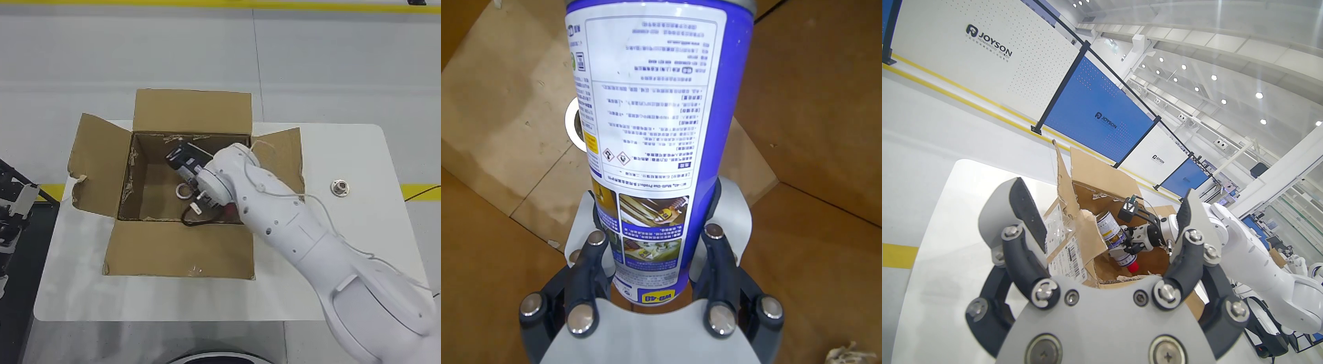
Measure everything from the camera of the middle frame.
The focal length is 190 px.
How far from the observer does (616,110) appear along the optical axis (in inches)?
2.20

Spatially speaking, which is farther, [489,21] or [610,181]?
[489,21]

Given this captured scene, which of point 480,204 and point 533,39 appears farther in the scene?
point 480,204

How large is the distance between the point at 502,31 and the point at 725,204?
0.682 ft

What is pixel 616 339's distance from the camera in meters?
0.054

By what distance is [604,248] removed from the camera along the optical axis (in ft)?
0.271

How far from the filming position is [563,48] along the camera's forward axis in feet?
0.476

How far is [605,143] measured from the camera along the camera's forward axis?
0.208 ft

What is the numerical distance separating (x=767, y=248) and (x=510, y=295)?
0.215 m

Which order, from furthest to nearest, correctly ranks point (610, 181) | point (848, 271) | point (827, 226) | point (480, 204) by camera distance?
point (480, 204), point (827, 226), point (848, 271), point (610, 181)

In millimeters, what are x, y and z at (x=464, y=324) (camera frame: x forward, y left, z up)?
(109, 128, -93)

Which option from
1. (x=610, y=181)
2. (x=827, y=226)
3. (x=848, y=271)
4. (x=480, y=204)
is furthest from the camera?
(x=480, y=204)

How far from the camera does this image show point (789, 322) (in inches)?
4.57

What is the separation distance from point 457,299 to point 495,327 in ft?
0.104

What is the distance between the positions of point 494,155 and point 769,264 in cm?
25.5

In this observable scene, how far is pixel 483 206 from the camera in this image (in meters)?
0.174

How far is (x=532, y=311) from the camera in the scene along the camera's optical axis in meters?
0.062

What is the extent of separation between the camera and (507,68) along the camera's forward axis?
14.4 centimetres

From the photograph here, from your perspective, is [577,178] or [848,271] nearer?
[848,271]

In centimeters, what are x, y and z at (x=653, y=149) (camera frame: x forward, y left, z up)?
(6.0, 0.3, 1.0)

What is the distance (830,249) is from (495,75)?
288mm

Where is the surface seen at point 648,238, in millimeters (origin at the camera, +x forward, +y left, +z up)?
(82, 6, -25)

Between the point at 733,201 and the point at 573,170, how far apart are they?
0.146 meters
